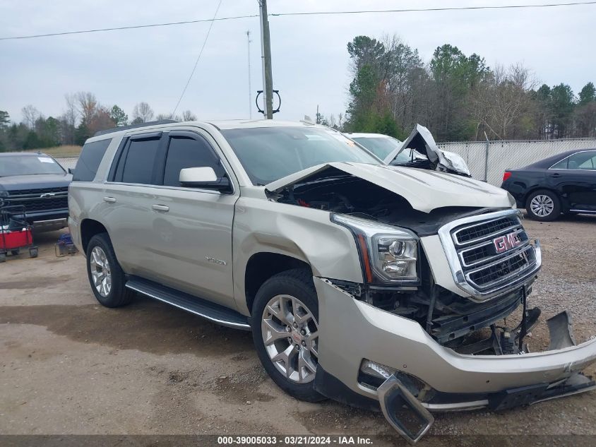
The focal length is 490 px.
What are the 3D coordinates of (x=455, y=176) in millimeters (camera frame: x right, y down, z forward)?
(1264, -381, 3901)

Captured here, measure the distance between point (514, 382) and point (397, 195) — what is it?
4.57ft

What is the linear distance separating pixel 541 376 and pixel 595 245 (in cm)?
598

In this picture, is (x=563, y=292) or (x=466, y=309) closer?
(x=466, y=309)

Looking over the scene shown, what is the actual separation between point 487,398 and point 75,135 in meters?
41.0

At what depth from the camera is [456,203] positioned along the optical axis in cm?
303

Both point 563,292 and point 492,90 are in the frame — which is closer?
point 563,292

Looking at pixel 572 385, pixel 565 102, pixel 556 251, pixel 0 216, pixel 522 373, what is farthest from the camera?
pixel 565 102

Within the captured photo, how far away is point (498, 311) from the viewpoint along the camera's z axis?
10.1 ft

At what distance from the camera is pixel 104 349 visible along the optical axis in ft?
14.8

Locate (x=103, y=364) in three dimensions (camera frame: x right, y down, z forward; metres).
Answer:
(-1.67, 1.21, 4.17)

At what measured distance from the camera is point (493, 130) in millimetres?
43862

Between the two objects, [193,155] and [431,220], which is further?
[193,155]

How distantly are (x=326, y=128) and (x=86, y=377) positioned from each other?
3.20 m

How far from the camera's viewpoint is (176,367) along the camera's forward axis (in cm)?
404

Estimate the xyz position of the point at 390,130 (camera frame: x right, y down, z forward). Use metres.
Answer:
(4.39, -4.40, 23.09)

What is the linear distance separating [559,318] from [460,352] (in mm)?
1015

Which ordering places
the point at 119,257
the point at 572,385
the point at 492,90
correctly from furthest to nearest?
the point at 492,90 > the point at 119,257 > the point at 572,385

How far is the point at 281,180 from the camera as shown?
136 inches

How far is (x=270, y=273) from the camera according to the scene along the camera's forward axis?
366 centimetres

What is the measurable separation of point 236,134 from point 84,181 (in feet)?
8.87

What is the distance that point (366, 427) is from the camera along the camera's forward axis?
3.01 metres

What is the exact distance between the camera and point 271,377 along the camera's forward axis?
11.4ft
